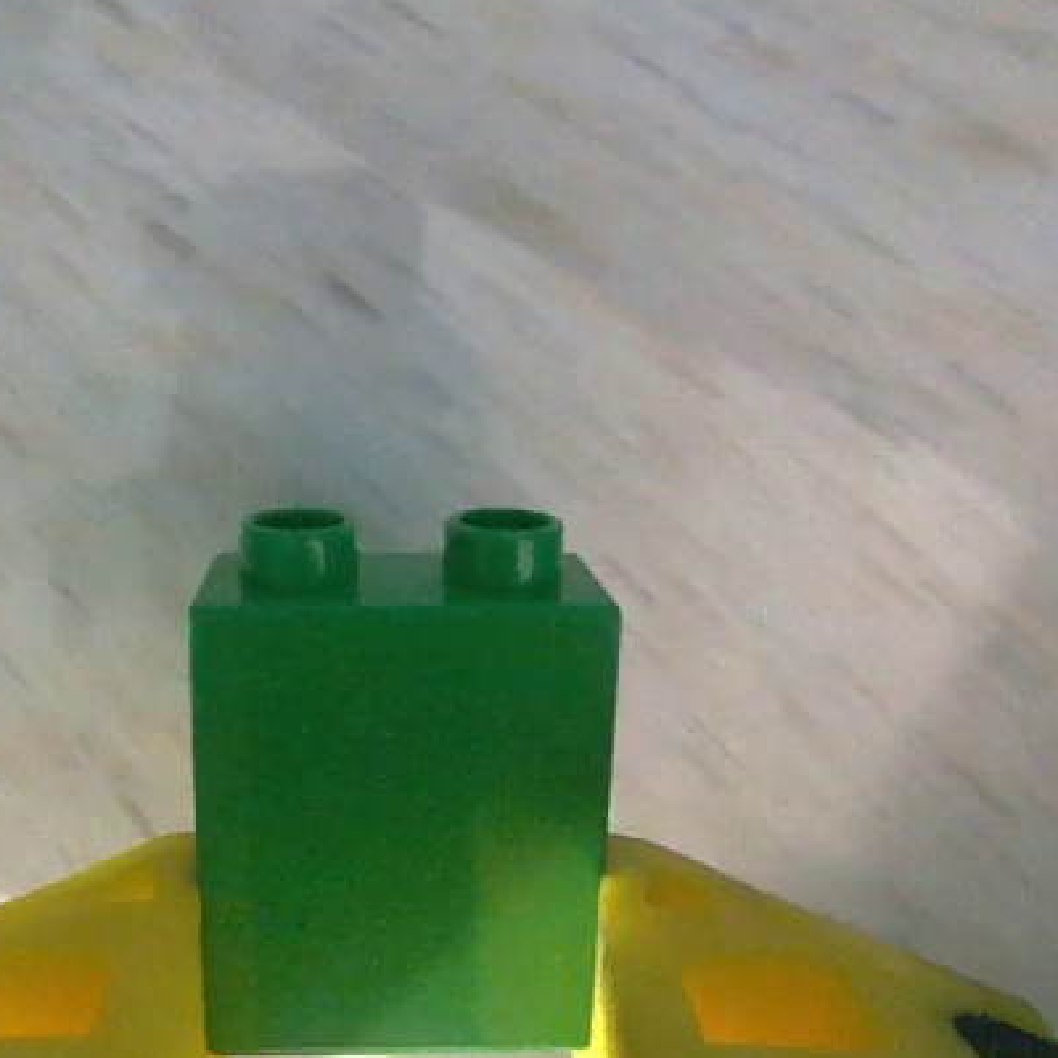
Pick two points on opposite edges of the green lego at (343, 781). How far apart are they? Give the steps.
Physical size ~ 3.1 cm
Opposite edges: (197, 781), (607, 781)
Apparent size = 607 - 197 = 410 px
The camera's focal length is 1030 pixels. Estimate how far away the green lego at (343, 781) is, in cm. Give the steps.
Distance from the camera = focal length * physical size / apparent size = 1030 * 3.1 / 410 = 7.8 cm
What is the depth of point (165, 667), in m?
0.115
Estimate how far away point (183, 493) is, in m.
0.110
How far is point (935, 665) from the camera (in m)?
0.124
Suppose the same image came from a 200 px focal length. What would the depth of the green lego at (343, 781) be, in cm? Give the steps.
Distance from the camera = focal length * physical size / apparent size = 200 * 3.1 / 410 = 1.5 cm
